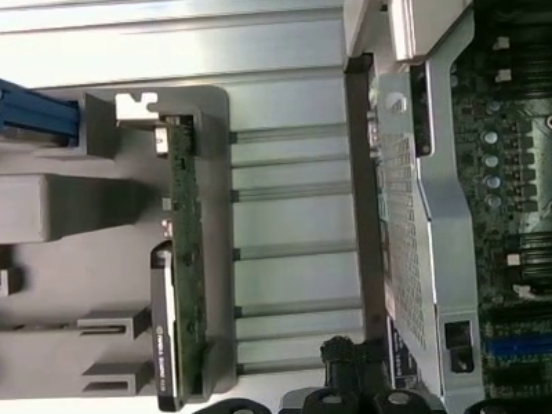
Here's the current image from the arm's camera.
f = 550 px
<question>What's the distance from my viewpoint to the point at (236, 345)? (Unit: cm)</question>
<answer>Its depth is about 37.9 cm.</answer>
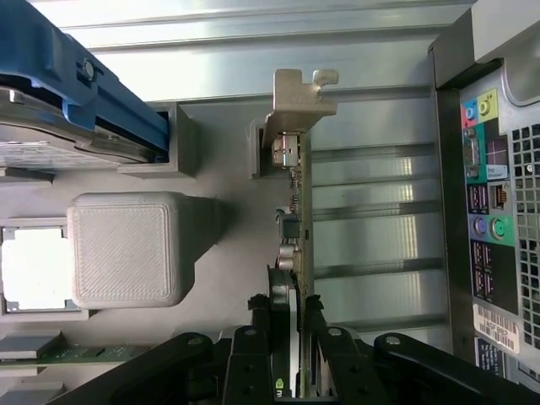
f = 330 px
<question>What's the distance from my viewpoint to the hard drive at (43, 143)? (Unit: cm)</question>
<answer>Its depth is about 11.7 cm.</answer>
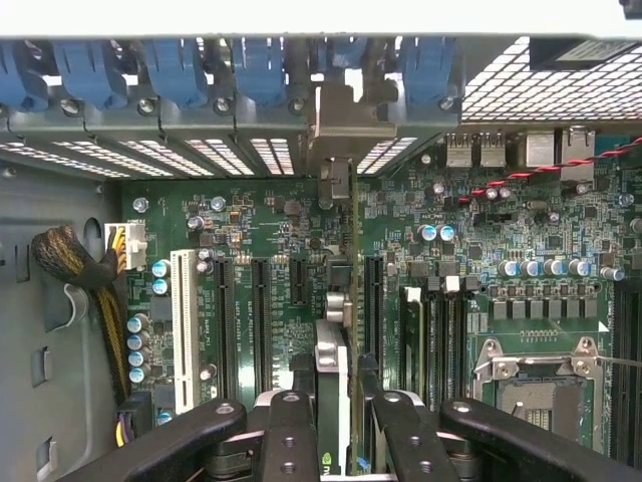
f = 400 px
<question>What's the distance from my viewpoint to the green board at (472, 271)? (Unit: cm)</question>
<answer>Its depth is about 22.0 cm.</answer>
